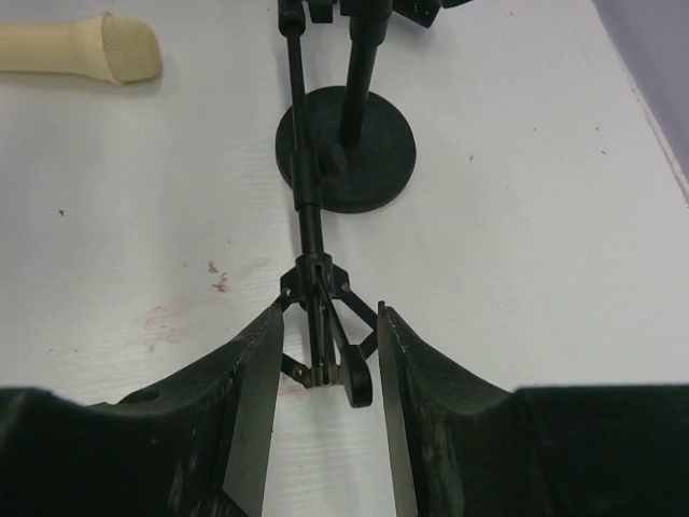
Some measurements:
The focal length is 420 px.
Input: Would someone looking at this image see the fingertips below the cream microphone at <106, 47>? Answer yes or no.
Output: yes
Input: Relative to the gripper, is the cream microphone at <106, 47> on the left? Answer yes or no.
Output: yes
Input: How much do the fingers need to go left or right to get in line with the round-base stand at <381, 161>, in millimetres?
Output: 35 mm right
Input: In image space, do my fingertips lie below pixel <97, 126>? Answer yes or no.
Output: yes
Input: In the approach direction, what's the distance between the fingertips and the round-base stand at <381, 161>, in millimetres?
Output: approx. 196 mm
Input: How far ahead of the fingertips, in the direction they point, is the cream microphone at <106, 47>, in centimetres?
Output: approx. 23.8 cm
